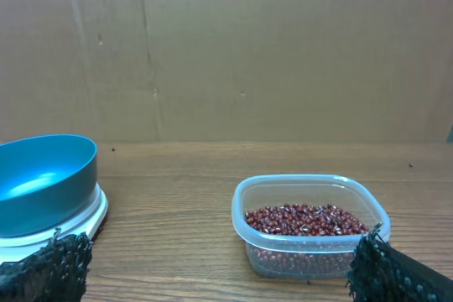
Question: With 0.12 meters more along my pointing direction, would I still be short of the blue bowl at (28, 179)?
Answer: yes

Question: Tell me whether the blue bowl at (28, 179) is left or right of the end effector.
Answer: left

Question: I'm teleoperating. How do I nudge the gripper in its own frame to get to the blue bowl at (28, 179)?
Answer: left: 0.288 meters; down: 0.133 meters; forward: 0.266 meters

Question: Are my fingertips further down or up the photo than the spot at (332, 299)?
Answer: up

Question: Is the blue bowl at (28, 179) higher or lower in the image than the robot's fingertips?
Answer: higher

